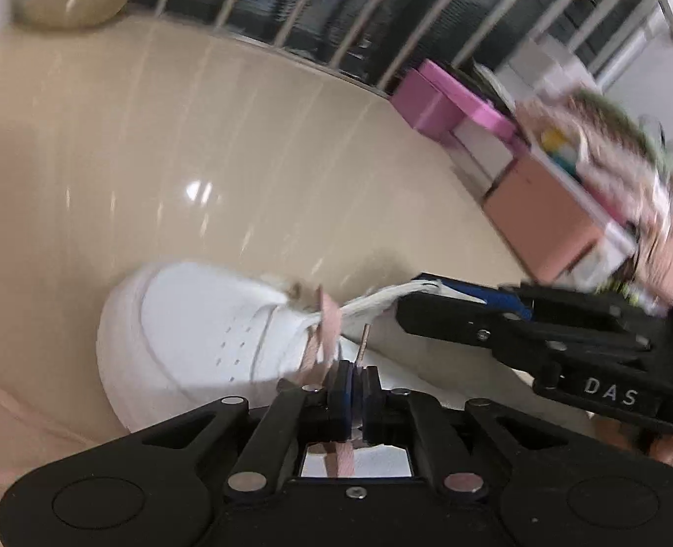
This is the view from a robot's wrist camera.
* **extra depth of the surface at (647, 273) over the surface at (73, 78) (cm):** 28.4
* **nearer of the surface at (319, 488) and the surface at (644, 136):** surface at (319, 488)
* **more distant: the surface at (370, 50) or the surface at (149, 52):** surface at (370, 50)
* **d(the surface at (644, 136), the surface at (319, 488)) (cm):** 65.1
* **estimated depth of the surface at (330, 330) (cm):** 14.5
